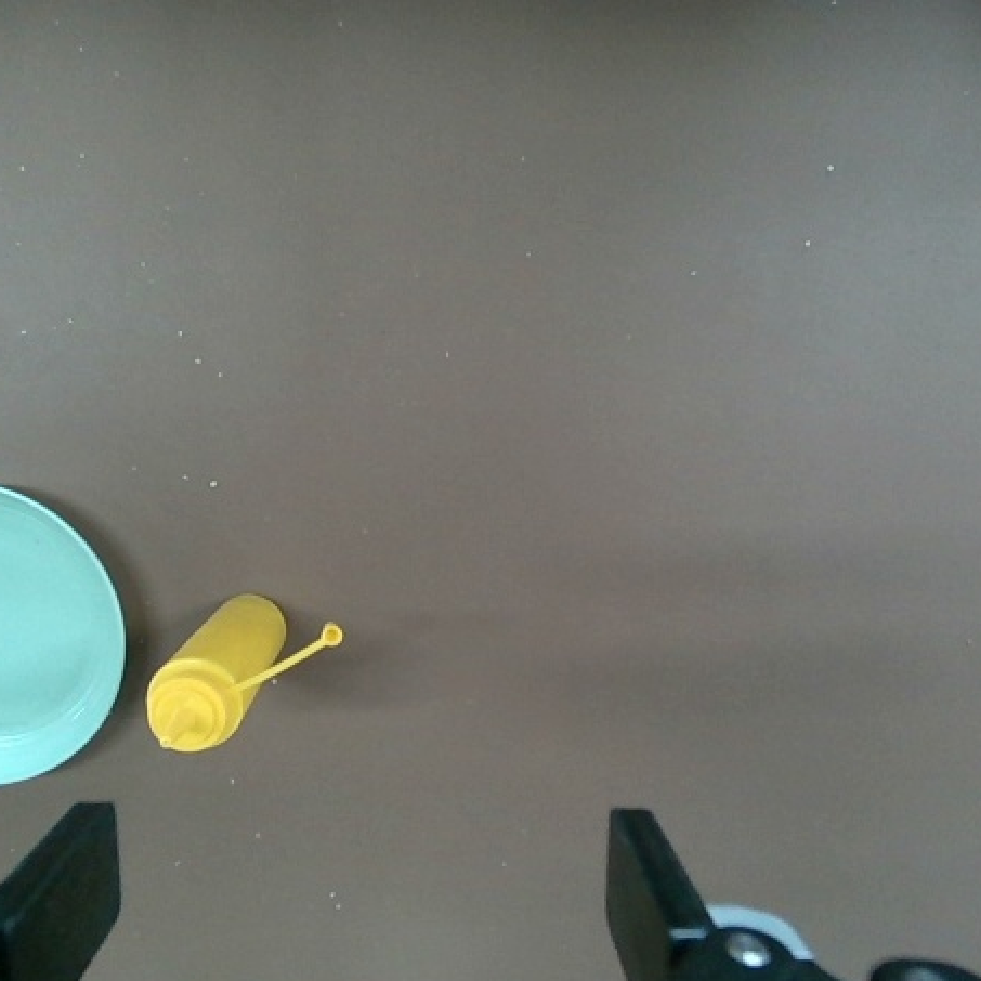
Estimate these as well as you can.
<question>What distance along the pointing axis separates the jaws from the yellow squeeze bottle at (200, 694)?
A. 14.7 centimetres B. 23.6 centimetres C. 5.8 centimetres D. 9.2 centimetres</question>
<answer>B</answer>
<question>how much do we shift the wrist sideways to center the fingers on the yellow squeeze bottle at (200, 694)
A. right: 9.6 centimetres B. left: 9.6 centimetres</question>
<answer>B</answer>
